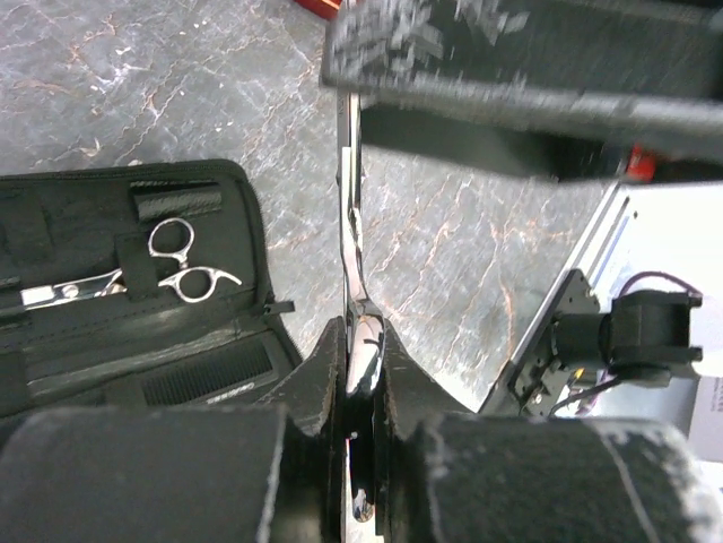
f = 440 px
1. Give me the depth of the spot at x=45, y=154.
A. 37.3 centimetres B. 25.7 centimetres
B. 25.7 centimetres
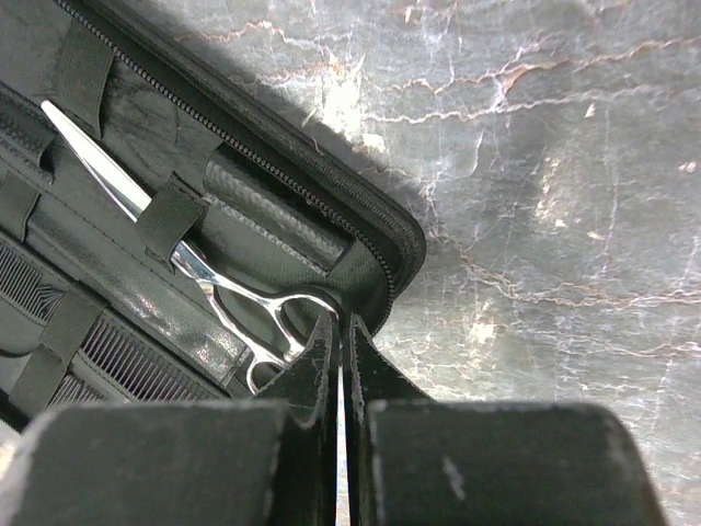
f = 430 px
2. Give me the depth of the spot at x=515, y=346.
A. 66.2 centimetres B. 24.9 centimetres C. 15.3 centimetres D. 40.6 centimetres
C. 15.3 centimetres
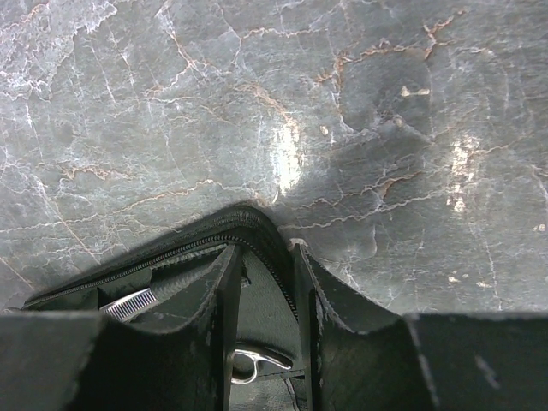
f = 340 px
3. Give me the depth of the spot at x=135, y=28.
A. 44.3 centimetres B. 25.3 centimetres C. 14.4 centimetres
C. 14.4 centimetres
